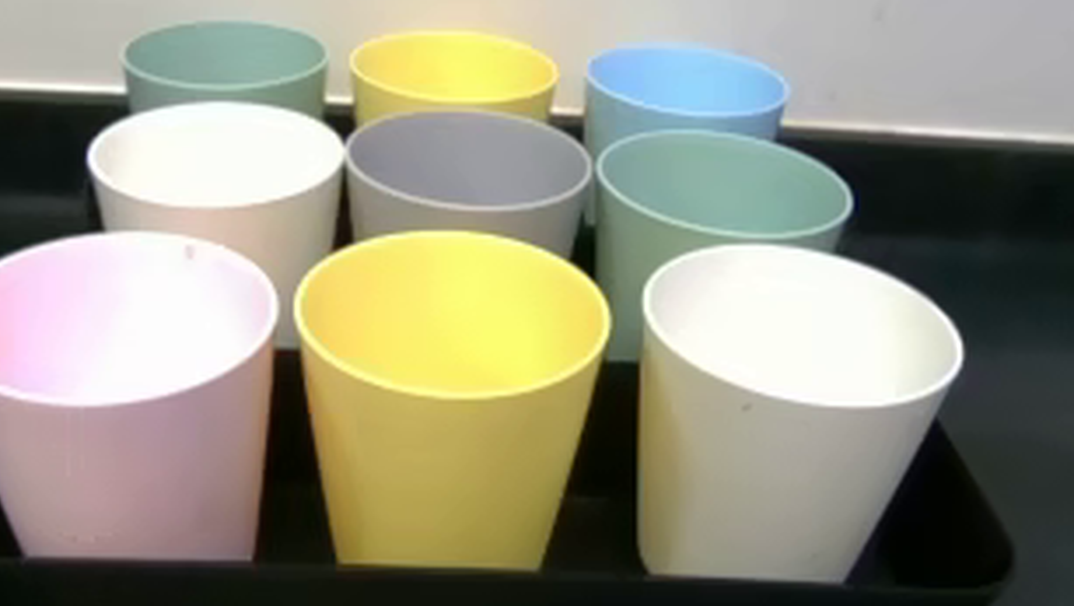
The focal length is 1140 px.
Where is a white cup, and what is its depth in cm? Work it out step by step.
Pixel: (806, 355)
Edge pixels: (791, 580), (805, 251)
Span in pixels = sqrt((805 - 791)^2 + (580 - 251)^2) = 329 px
Real span ≈ 9.3 cm
Distance from the camera = focal length * real span / span in pixels = 1140 * 9.3 / 329 = 32.2 cm
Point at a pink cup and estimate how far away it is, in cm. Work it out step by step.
Pixel: (106, 334)
Edge pixels: (101, 553), (110, 235)
Span in pixels = sqrt((110 - 101)^2 + (553 - 235)^2) = 318 px
Real span ≈ 8.2 cm
Distance from the camera = focal length * real span / span in pixels = 1140 * 8.2 / 318 = 29.4 cm
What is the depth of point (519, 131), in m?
0.40
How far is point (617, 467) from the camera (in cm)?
35.7
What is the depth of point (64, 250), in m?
0.29
